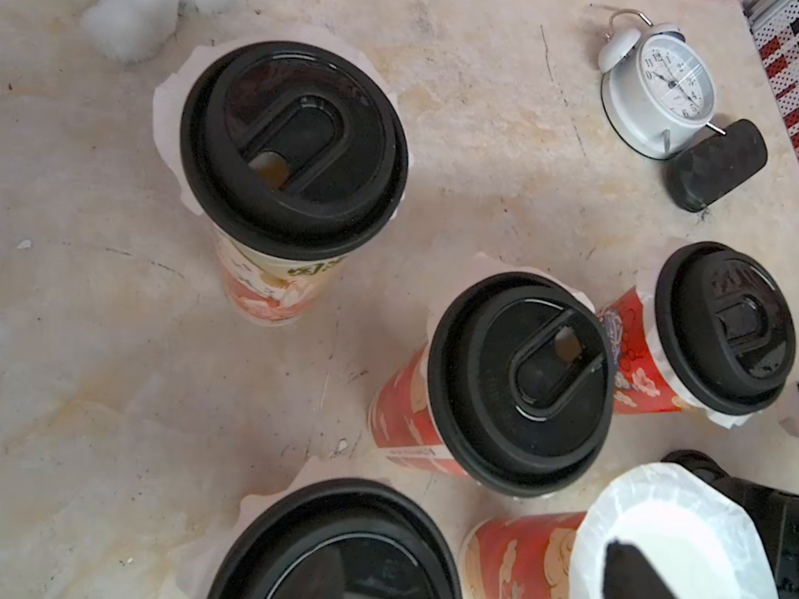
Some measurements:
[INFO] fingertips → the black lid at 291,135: 166 millimeters
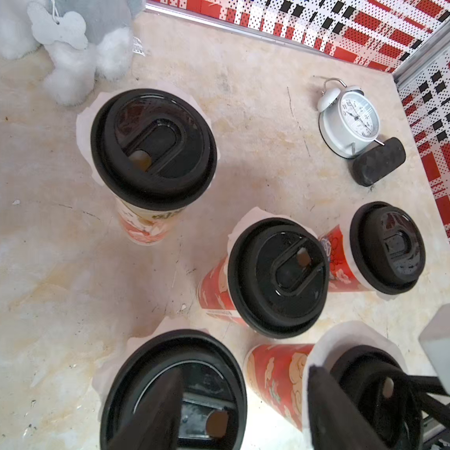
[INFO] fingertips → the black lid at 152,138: 158 millimeters
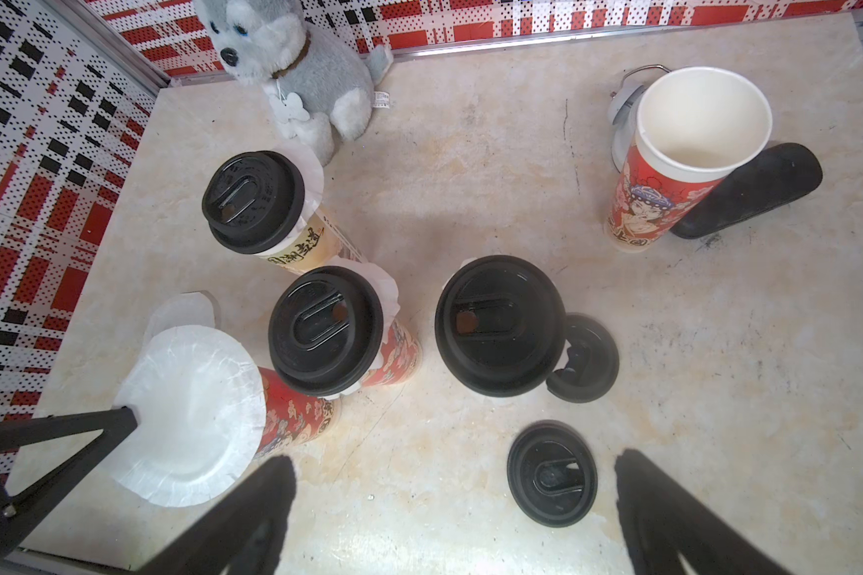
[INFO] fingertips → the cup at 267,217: 258 millimeters
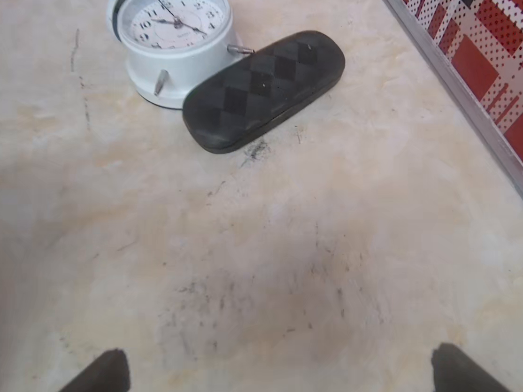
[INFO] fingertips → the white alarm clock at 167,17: 304 millimeters
